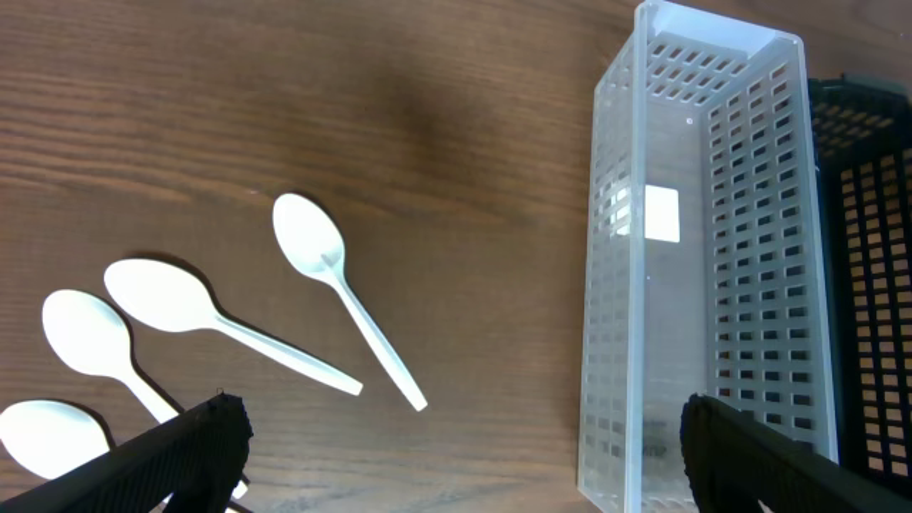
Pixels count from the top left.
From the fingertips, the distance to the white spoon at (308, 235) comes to 10 in.
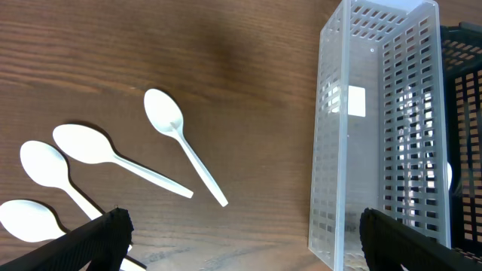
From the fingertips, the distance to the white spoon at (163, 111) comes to 9 in.
